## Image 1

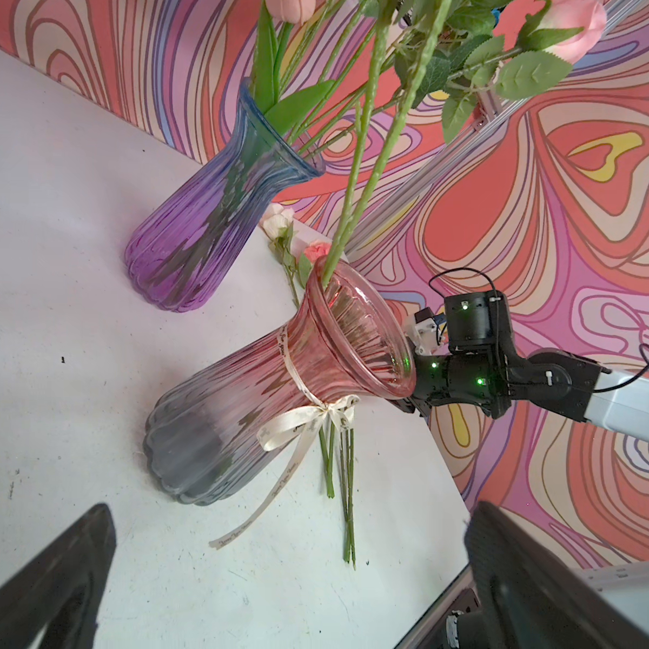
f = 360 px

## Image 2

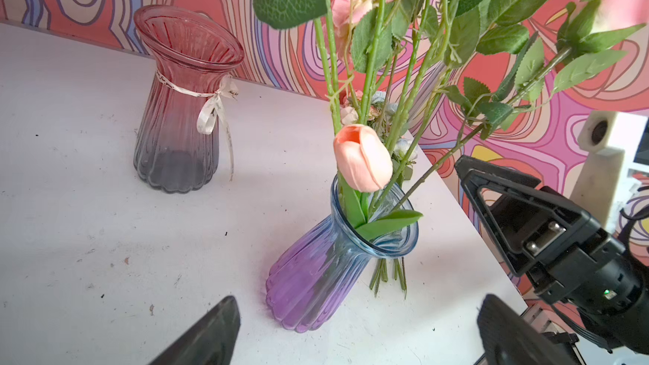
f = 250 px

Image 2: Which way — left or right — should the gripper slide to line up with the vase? Left
